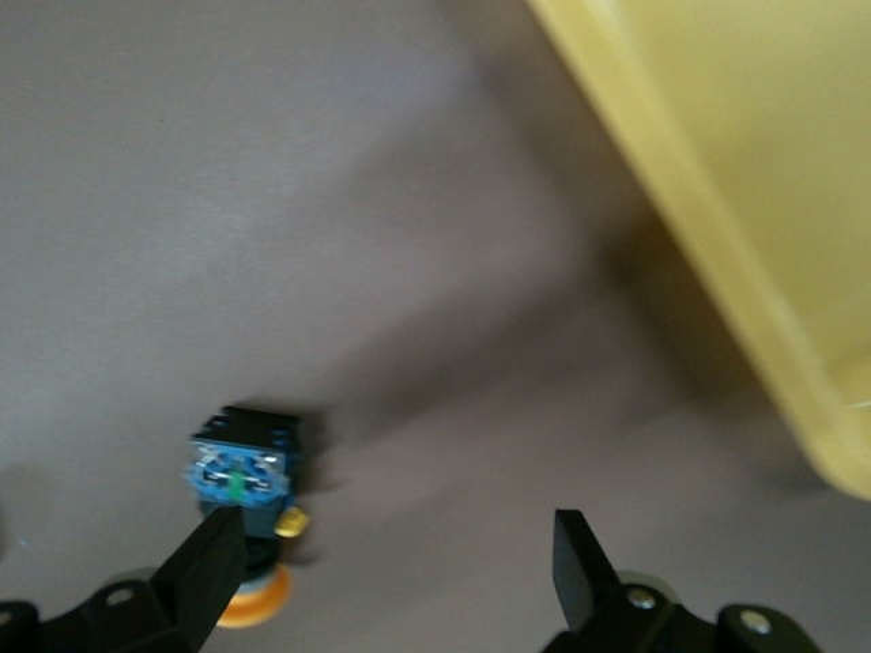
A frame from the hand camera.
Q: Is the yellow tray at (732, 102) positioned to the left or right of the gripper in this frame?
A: right
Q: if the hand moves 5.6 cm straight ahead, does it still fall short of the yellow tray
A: no
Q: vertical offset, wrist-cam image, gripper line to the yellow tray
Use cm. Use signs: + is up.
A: 13.3
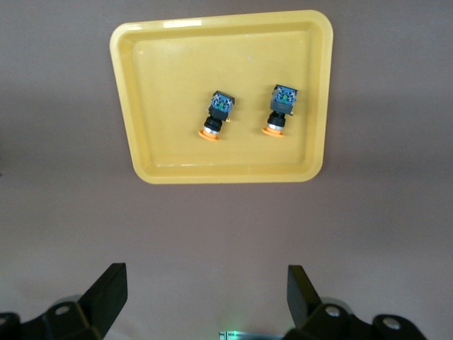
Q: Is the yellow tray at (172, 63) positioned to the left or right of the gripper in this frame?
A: left
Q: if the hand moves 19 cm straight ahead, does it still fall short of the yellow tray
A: yes
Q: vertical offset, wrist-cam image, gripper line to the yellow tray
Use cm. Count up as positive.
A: 20.3
